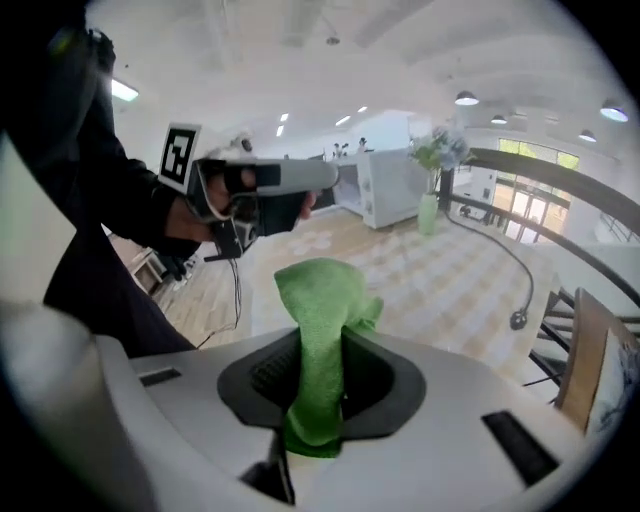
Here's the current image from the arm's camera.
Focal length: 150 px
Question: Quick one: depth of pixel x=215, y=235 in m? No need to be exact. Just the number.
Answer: 0.15

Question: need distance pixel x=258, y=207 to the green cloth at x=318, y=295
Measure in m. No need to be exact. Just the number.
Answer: 0.14

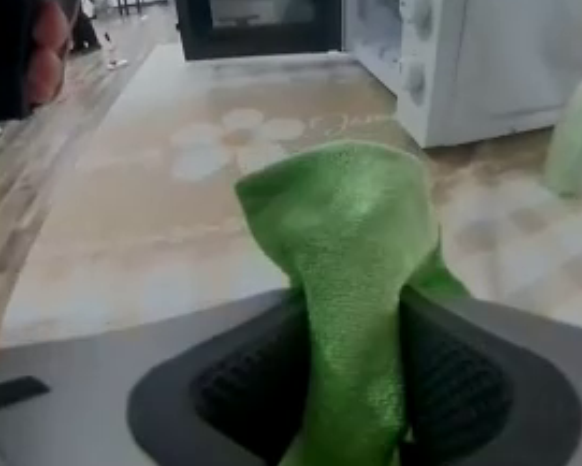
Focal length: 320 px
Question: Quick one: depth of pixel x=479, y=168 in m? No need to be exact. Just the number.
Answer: 0.33

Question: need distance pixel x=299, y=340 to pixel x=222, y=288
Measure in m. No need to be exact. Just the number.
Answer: 0.18

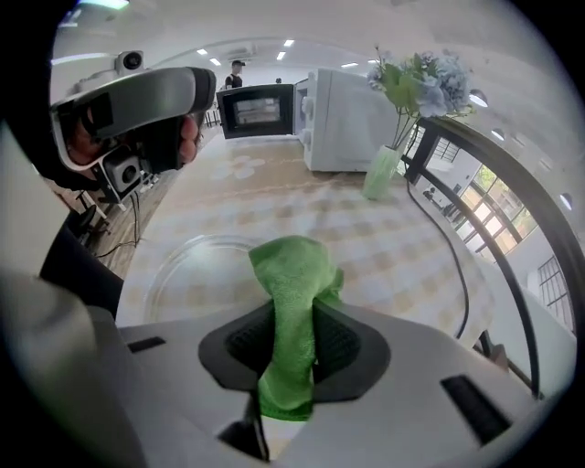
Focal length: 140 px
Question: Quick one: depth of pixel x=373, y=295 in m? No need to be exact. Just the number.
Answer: 0.17

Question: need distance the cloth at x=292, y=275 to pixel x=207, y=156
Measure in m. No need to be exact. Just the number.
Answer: 0.63

